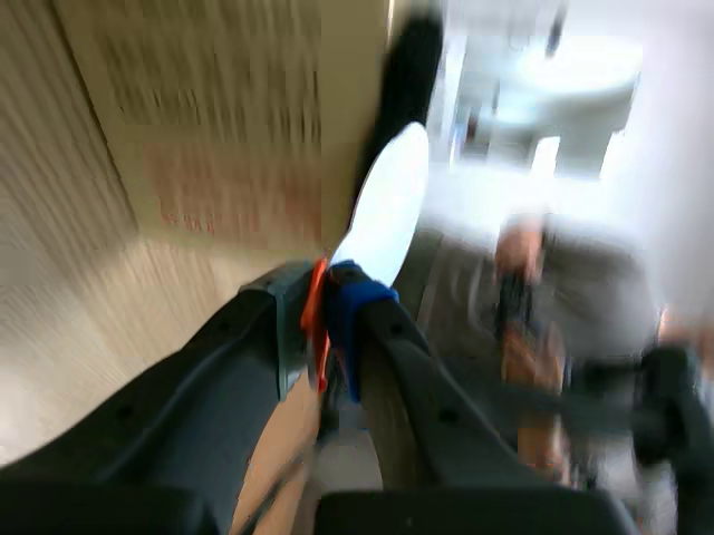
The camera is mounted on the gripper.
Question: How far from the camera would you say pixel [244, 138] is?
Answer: Estimated at 0.140 m.

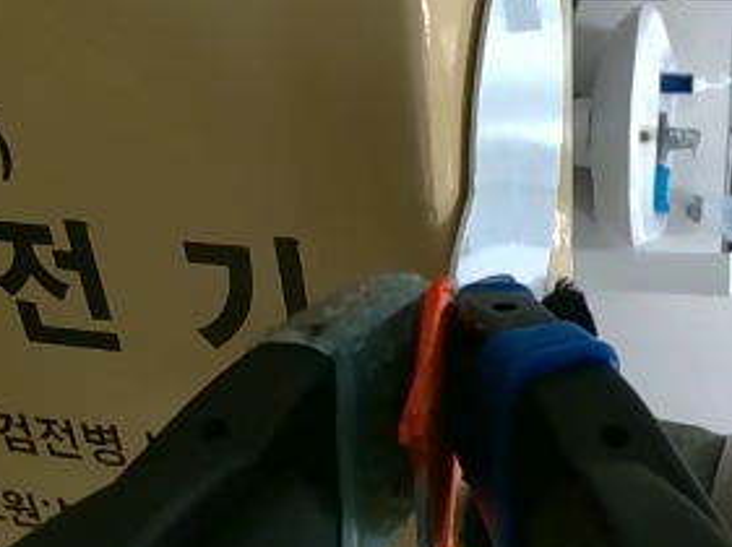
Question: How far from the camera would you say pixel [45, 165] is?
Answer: Estimated at 0.131 m.

